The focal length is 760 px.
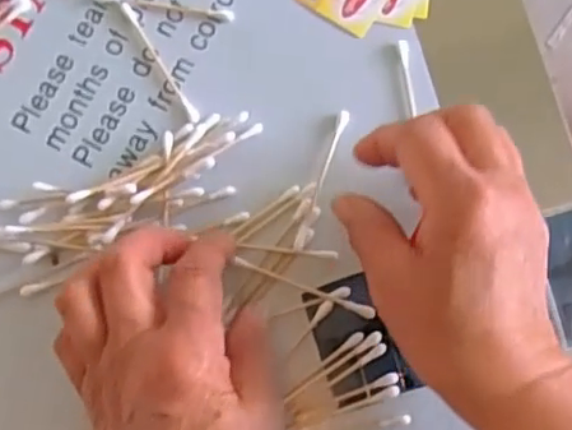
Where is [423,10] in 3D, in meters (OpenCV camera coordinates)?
(0.070, -0.103, 0.386)

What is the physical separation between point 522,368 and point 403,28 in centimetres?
19.0

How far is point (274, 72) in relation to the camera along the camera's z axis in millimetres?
386

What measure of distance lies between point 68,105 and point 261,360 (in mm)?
167

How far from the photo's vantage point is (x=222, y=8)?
1.306 feet

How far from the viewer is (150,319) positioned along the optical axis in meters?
0.32

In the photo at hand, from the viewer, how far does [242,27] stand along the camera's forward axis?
394 mm

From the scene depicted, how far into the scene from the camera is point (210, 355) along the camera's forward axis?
0.30m

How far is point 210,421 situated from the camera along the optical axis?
29.4 centimetres

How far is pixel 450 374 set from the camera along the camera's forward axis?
28.0cm

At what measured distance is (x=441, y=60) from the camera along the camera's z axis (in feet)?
1.25

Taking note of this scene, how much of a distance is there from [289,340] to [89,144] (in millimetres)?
141

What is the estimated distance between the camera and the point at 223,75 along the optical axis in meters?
0.39

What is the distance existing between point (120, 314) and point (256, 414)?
68 mm

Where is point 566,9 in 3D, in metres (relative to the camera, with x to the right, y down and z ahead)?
(0.317, -0.232, 0.851)

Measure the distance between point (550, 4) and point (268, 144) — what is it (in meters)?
0.60

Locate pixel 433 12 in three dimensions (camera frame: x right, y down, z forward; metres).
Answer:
(0.075, -0.102, 0.386)
